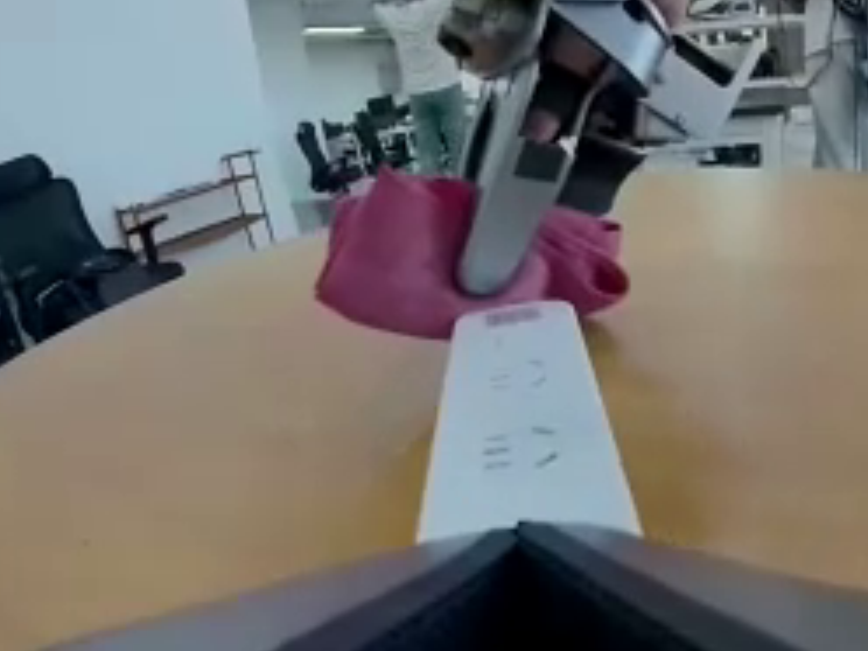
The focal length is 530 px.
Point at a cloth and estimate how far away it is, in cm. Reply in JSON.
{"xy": [397, 239], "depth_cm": 22.4}
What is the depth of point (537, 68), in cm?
20.1
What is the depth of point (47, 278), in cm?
149.4
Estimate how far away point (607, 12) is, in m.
0.185
